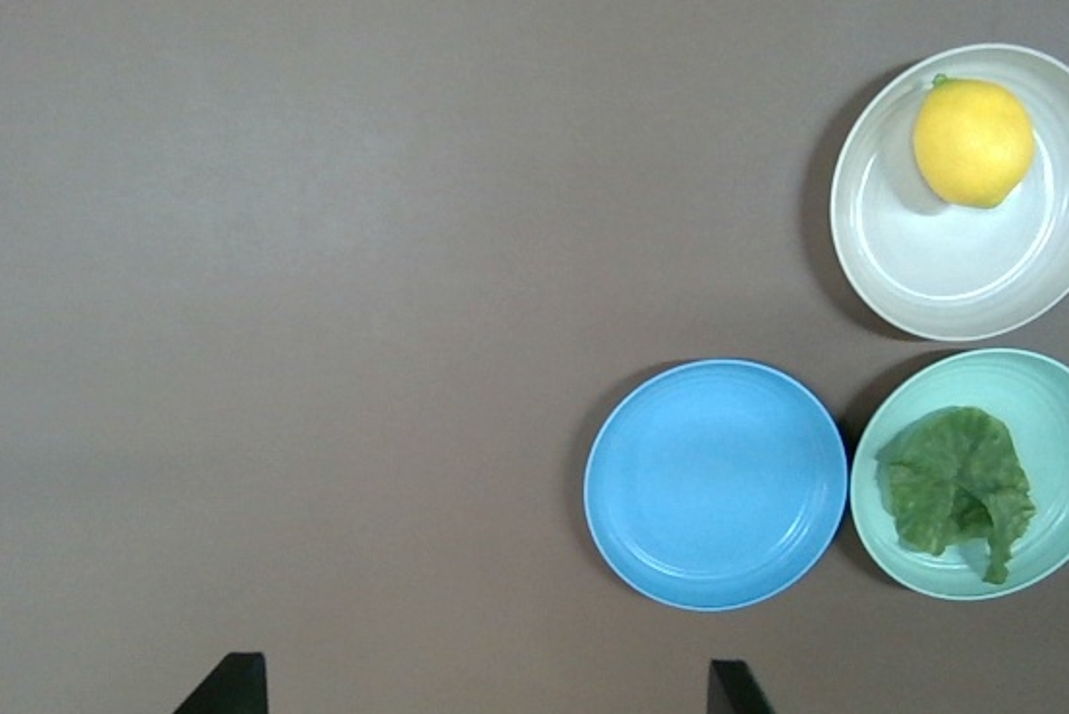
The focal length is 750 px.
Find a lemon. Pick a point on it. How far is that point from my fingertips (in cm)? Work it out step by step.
Where the fingertips would meet: pixel (488, 696), depth ≈ 16.4 cm
Lemon: pixel (973, 140), depth ≈ 46.8 cm
Forward = object depth − fingertip depth = 46.8 − 16.4 = 30.4 cm
Right of the fingertips ≈ 28.6 cm
Down from the fingertips ≈ -23.4 cm
Straight-line distance = √(forward² + right² + down²) = √(30.4² + 28.6² + (-23.4)²) = 47.9 cm
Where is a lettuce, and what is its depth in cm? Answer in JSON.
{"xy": [955, 488], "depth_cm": 56.8}
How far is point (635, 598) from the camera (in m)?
0.608
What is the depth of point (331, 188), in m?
0.540
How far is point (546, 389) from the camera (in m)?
0.571
